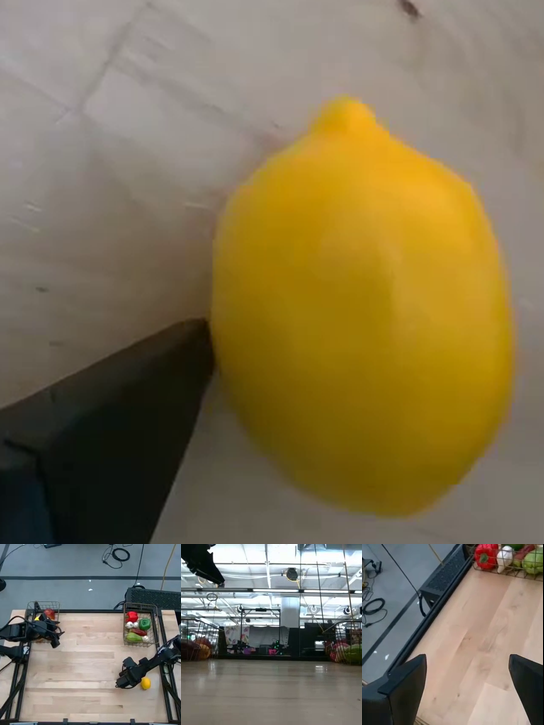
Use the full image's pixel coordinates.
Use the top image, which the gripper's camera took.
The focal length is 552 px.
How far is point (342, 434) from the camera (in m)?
0.086
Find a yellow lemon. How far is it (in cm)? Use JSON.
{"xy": [366, 308], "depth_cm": 8.4}
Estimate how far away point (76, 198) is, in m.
0.108
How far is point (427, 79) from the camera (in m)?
0.137
